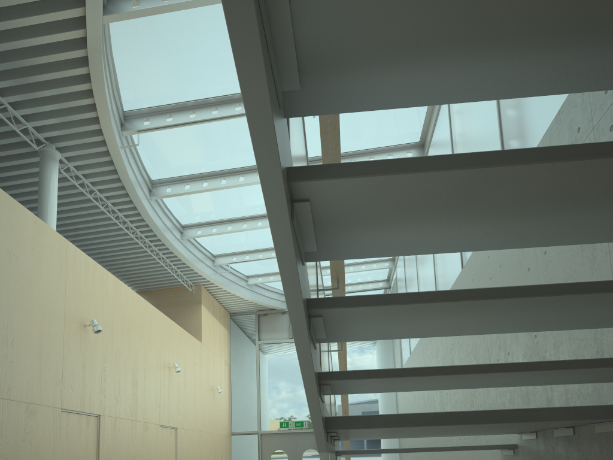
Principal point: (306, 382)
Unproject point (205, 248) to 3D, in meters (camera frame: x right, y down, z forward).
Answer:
(-2.22, -2.94, 11.19)

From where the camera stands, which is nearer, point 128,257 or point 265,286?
point 128,257

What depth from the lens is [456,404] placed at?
6.50m

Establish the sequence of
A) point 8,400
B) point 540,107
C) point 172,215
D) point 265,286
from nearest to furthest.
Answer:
point 540,107, point 8,400, point 172,215, point 265,286

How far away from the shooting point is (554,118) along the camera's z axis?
127 inches

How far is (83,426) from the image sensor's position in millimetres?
6437

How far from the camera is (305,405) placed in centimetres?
1448

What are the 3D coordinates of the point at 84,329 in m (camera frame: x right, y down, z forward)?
(-2.84, -0.67, 6.52)

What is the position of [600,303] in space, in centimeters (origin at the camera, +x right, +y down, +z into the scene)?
(96, -25, 166)

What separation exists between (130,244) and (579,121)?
8228 mm

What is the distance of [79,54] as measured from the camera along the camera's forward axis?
4.93 metres

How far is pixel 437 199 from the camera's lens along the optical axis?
1255 mm

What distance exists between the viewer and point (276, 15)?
0.89 metres

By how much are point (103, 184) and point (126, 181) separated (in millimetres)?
400

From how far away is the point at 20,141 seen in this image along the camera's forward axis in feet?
20.5

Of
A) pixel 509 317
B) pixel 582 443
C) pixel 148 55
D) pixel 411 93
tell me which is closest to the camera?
pixel 411 93

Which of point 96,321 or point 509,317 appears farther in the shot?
point 96,321

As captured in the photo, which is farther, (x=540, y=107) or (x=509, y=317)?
(x=540, y=107)

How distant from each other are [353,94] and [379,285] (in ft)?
46.0

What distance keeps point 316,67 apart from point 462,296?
31.8 inches

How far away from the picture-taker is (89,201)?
776cm

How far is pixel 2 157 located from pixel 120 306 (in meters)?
2.34

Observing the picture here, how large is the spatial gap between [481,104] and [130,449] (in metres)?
6.38
